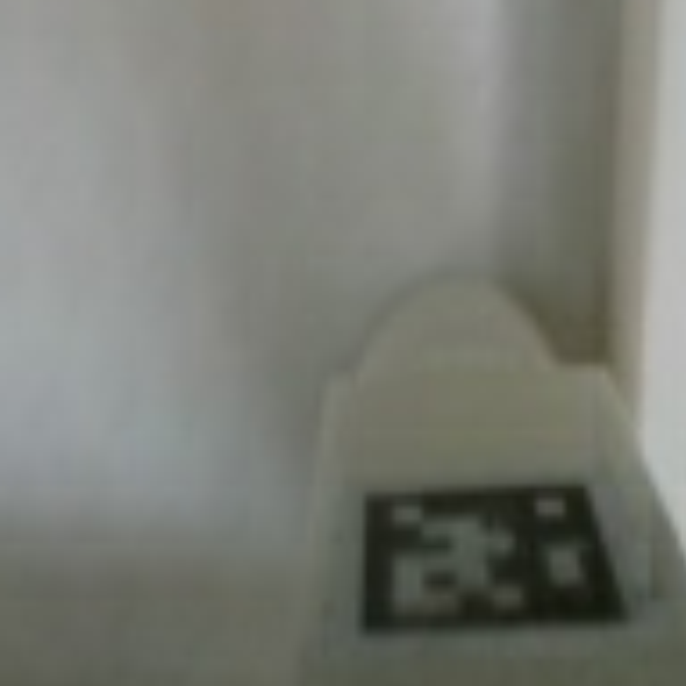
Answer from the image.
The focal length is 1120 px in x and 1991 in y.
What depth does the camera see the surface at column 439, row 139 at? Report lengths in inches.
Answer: around 5.8 inches
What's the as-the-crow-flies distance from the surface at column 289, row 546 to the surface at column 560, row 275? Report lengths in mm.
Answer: around 42 millimetres
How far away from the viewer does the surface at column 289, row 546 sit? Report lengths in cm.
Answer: around 15.3 centimetres
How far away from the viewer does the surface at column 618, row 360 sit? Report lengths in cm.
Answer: around 13.7 centimetres
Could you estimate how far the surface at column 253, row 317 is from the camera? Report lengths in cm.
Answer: around 15.0 centimetres
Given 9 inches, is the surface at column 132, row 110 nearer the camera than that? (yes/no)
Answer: yes
